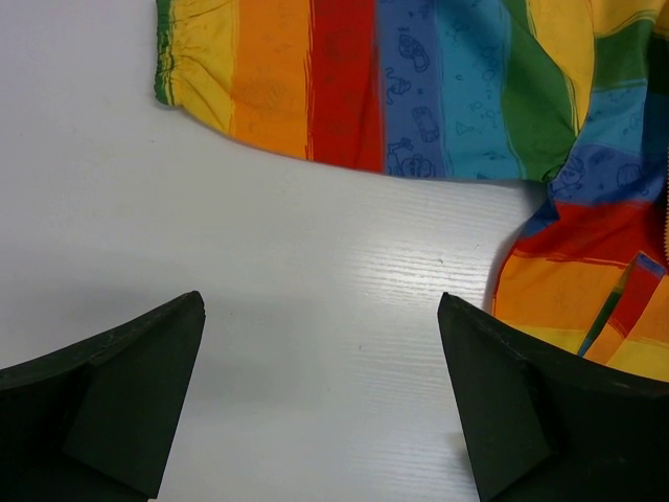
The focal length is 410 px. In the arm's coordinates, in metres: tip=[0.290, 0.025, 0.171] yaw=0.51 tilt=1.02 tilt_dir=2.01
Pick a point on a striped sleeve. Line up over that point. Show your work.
Striped sleeve: pixel (366, 84)
Spot straight below the gripper: (306, 307)
Gap right in the picture: about 0.047 m
Gap up in the picture: about 0.173 m
Picture right, in the arm's axes = (cos(yaw), sin(yaw)) = (cos(0.51), sin(0.51)) = (0.873, 0.488)
Picture up, in the arm's axes = (-sin(yaw), cos(yaw)) = (-0.488, 0.873)
Move = gap right * picture right + gap up * picture up = 0.047 * (0.873, 0.488) + 0.173 * (-0.488, 0.873) = (-0.043, 0.174) m
New position = tip + move = (0.290, 0.025) + (-0.043, 0.174) = (0.247, 0.199) m
Distance to move = sqrt((-0.043)^2 + 0.174^2) = 0.179 m
Already lined up (within 0.02 m)? 0.179 >= 0.02, so no
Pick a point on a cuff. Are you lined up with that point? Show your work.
Cuff: pixel (167, 52)
Spot straight below the gripper: (306, 307)
Gap right in the picture: about -0.103 m
Gap up in the picture: about 0.185 m
Picture right, in the arm's axes = (cos(yaw), sin(yaw)) = (cos(0.51), sin(0.51)) = (0.873, 0.488)
Picture up, in the arm's axes = (-sin(yaw), cos(yaw)) = (-0.488, 0.873)
Move = gap right * picture right + gap up * picture up = -0.103 * (0.873, 0.488) + 0.185 * (-0.488, 0.873) = (-0.180, 0.111) m
New position = tip + move = (0.290, 0.025) + (-0.180, 0.111) = (0.110, 0.136) m
Distance to move = sqrt((-0.180)^2 + 0.111^2) = 0.211 m
Lined up (within 0.02 m)? 0.211 >= 0.02, so no
